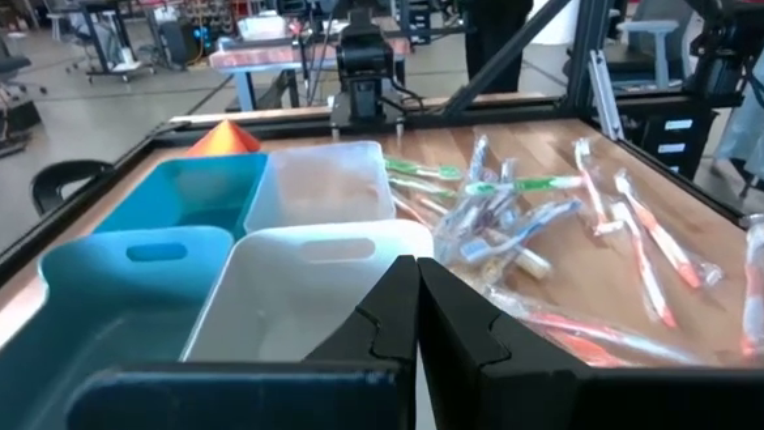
Suppose I mirror this picture across its vertical axis. Would the teal bin at pixel (131, 279) then appear on the right or left? Format: JSON
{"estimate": "right"}
From the viewpoint of someone looking out from the camera, is the teal bin at pixel (131, 279) on their right or left? Format: JSON
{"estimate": "left"}
